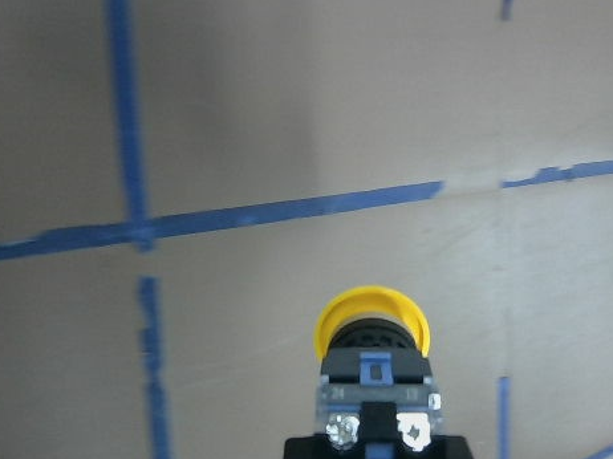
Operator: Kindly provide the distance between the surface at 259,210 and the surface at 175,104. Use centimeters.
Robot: 6.6
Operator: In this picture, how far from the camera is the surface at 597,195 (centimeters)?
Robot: 46.2
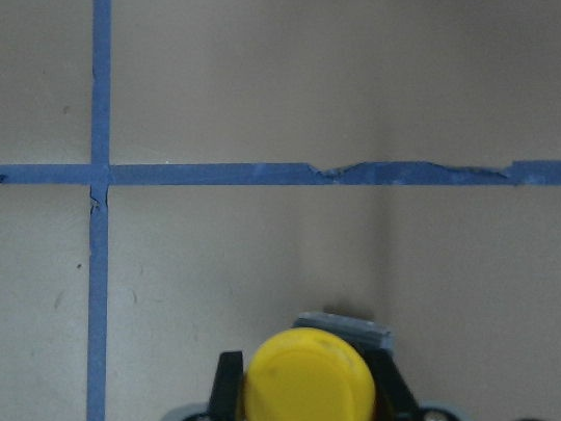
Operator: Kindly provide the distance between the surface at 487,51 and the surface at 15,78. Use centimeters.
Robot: 22.8
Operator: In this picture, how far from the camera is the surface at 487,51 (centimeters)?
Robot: 19.9
